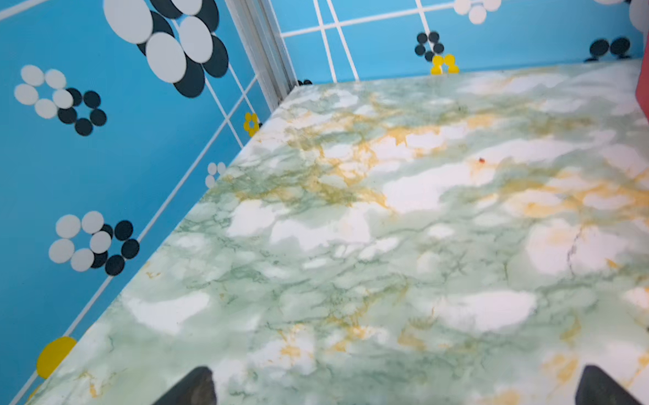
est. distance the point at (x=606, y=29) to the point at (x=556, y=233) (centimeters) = 30
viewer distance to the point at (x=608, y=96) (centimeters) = 31
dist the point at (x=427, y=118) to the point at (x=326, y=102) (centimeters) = 15
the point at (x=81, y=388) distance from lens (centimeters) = 26
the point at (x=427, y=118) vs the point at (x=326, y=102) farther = point at (x=326, y=102)
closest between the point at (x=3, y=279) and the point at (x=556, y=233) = point at (x=556, y=233)
